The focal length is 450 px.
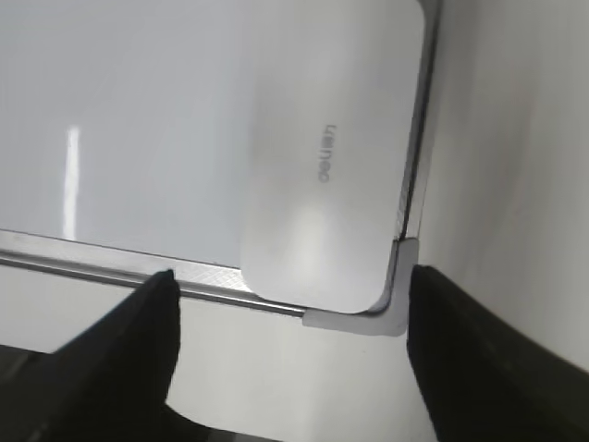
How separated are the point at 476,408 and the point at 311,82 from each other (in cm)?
13.6

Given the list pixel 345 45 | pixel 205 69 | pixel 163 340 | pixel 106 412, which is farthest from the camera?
pixel 205 69

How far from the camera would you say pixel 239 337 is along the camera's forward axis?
0.238 metres

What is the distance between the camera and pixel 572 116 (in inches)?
7.89

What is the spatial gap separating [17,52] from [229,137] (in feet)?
0.388

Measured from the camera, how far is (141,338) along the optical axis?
94mm

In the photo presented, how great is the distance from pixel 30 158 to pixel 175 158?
0.257 feet

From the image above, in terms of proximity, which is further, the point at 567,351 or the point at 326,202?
the point at 567,351

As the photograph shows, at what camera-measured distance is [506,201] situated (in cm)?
21.0

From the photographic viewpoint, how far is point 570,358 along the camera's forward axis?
217mm

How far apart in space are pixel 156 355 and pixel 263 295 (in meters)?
0.100

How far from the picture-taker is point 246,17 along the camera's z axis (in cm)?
20.9

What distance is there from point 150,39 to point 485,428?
0.211 m

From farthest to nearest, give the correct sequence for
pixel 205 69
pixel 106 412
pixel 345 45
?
pixel 205 69 → pixel 345 45 → pixel 106 412

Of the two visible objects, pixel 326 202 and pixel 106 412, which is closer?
pixel 106 412

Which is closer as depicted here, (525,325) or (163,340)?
(163,340)

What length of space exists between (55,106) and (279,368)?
6.91 inches

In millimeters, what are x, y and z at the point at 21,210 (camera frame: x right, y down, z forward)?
(-143, -6, 240)

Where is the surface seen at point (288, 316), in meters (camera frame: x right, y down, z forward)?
(-0.003, 0.048, 0.230)

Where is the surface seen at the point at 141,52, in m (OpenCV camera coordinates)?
(-0.074, -0.082, 0.219)

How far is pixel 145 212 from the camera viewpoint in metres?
0.230

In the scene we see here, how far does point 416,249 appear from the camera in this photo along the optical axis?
20.8 cm

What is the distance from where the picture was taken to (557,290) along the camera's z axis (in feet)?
0.700
